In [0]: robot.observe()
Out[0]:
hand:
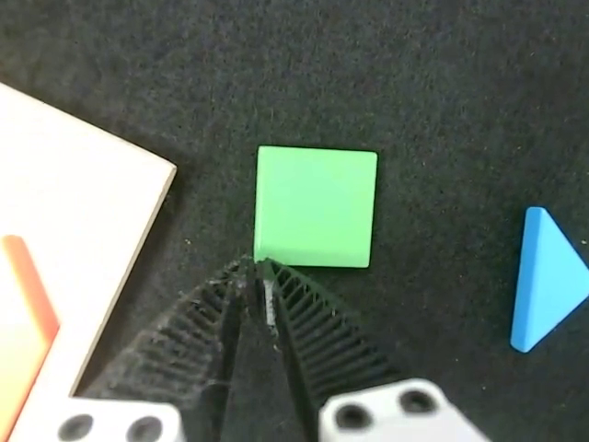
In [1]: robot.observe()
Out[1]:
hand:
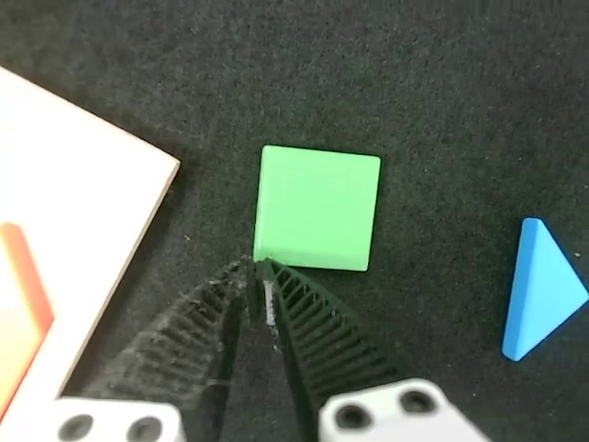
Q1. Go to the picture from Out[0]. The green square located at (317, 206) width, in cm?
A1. 3.6 centimetres

